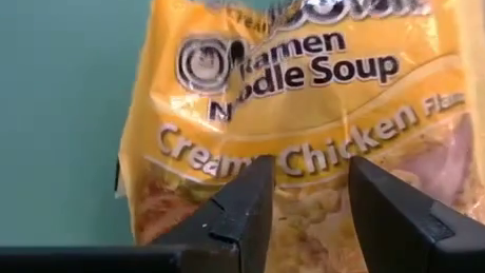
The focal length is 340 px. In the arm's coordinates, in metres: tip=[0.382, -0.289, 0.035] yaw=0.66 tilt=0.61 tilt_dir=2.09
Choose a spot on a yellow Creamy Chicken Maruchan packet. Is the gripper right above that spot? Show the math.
Yellow Creamy Chicken Maruchan packet: at (308, 88)
Spot straight below the gripper: (320, 176)
Error right in the picture: about -0.005 m
Error up in the picture: about 0.026 m
Picture right, in the arm's axes = (cos(yaw), sin(yaw)) = (cos(0.66), sin(0.66)) = (0.790, 0.613)
Picture up, in the arm's axes = (-sin(yaw), cos(yaw)) = (-0.613, 0.790)
Move = error right * picture right + error up * picture up = -0.005 * (0.790, 0.613) + 0.026 * (-0.613, 0.790) = (-0.020, 0.017) m
Goal = tip + move = (0.382, -0.289) + (-0.020, 0.017) = (0.362, -0.272) m
Length of the move = sqrt((-0.020)^2 + 0.017^2) = 0.026 m
Lined up (within 0.02 m)? 0.026 >= 0.02, so no
